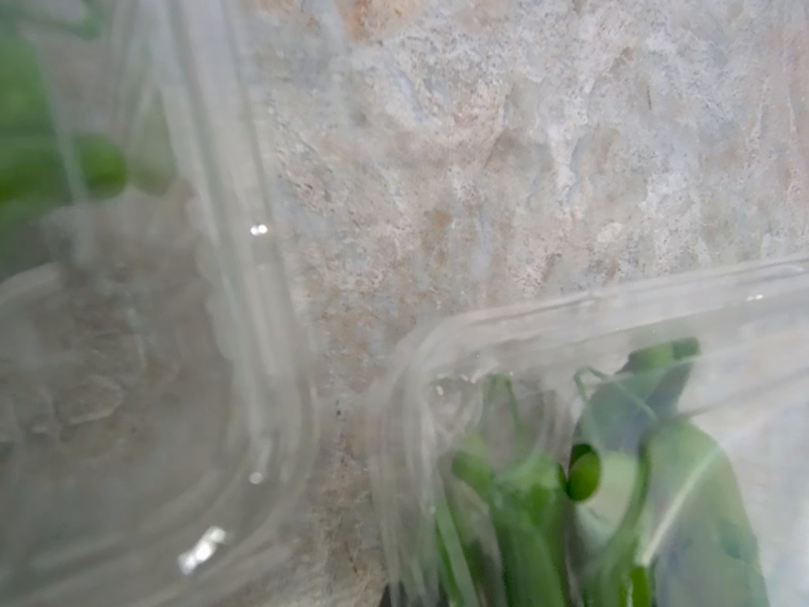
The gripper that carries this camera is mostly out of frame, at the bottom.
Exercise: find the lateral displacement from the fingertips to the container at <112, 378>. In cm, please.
6.2 centimeters to the left
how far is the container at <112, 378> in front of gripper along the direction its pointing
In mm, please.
~18 millimeters
